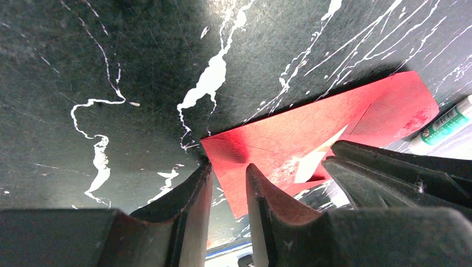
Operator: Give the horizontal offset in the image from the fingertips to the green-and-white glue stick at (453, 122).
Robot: 8.6 inches to the right
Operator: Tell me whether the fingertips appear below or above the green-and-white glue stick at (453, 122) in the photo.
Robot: below
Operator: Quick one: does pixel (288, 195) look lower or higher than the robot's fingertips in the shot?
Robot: lower
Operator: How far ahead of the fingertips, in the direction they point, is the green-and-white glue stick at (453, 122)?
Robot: 3.0 inches
